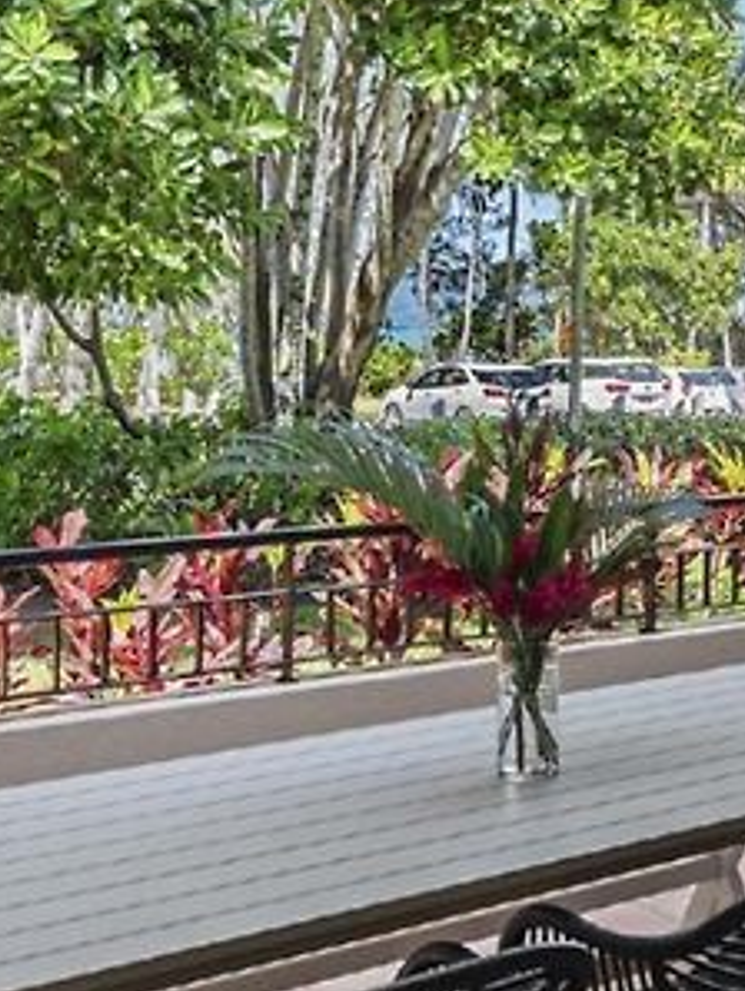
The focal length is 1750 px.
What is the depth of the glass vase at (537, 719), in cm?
277.9
